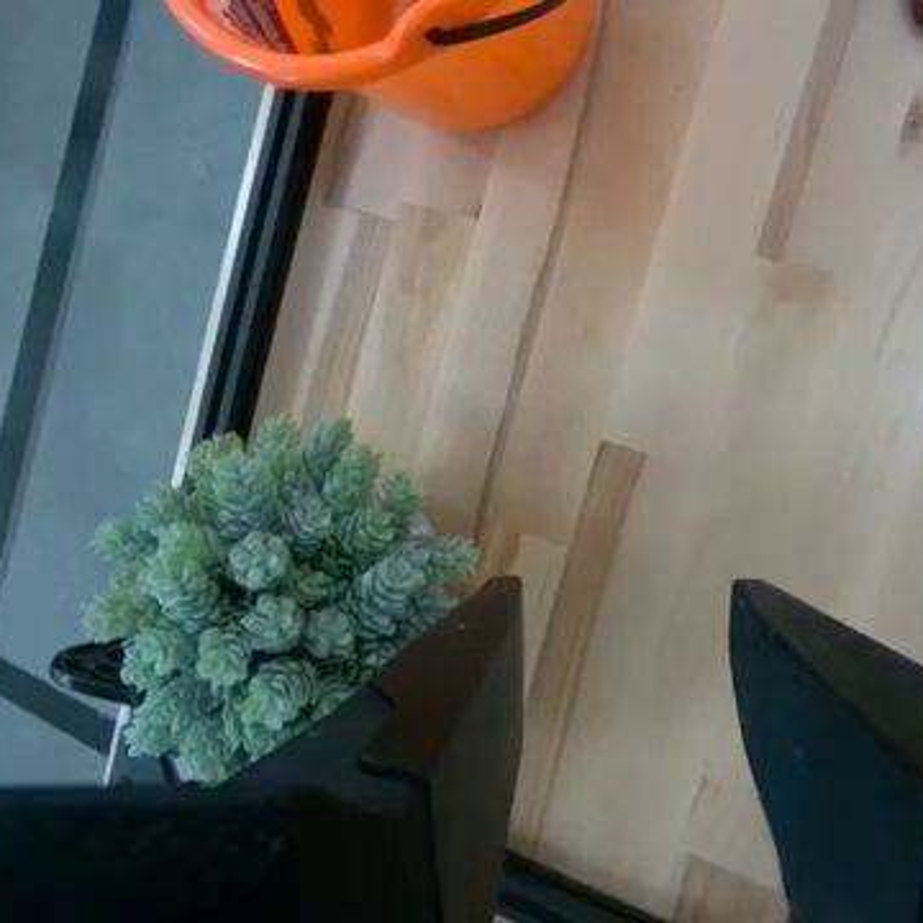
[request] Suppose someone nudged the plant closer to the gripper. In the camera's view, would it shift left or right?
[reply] right
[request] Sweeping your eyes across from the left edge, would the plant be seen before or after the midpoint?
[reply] before
